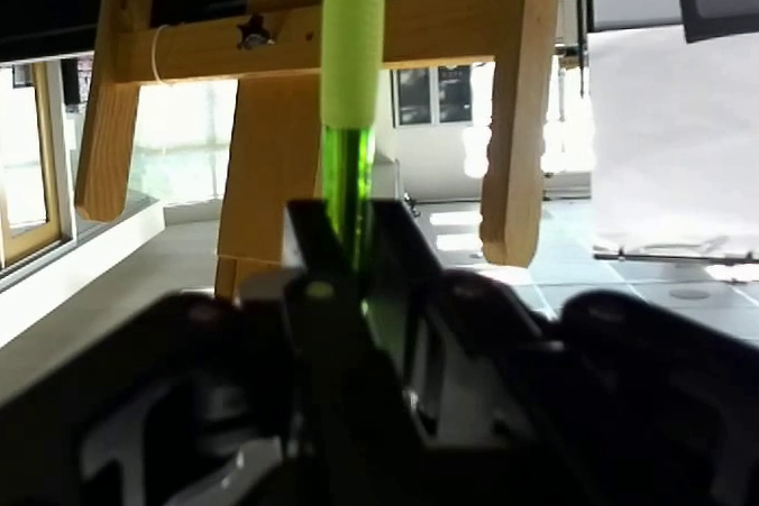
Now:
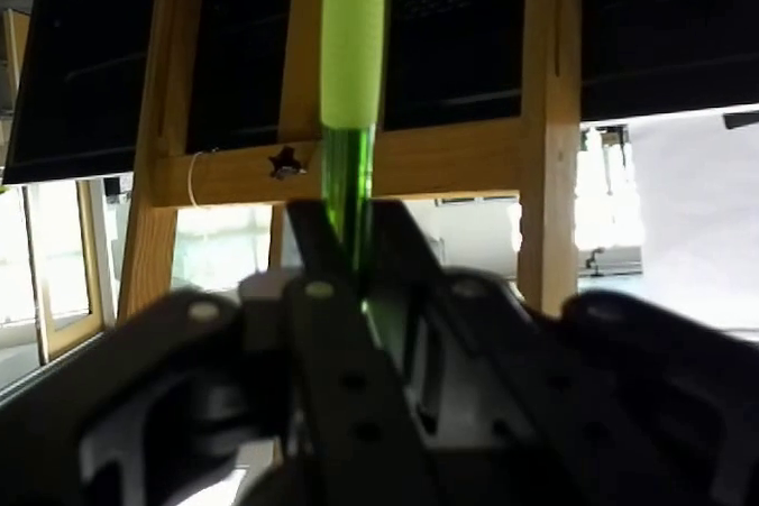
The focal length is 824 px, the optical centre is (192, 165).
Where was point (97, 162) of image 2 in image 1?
[56, 40]
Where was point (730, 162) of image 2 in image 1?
[684, 81]
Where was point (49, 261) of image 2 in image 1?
[7, 171]
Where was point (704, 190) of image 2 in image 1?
[656, 110]
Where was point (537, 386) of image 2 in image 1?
on the gripper
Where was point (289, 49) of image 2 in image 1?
out of view
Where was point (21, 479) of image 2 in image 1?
on the gripper
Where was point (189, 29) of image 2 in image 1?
out of view
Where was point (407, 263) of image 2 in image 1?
on the gripper
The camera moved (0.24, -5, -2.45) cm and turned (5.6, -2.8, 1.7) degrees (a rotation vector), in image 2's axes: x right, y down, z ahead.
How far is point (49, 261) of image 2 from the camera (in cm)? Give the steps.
Same point in image 1: (7, 171)
Lens distortion: small
Corrected for the turn = (7, 171) rotated by (-5.6, 2.8, -1.7) degrees = (49, 256)
Disparity in y = 256 − 261 = -5 px, too small to triangulate
Depth ≈ 523.2 cm
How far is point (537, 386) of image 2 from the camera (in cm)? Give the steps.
Same point in image 1: it moves with the camera, so can't triangulate
Depth ≈ 9.7 cm
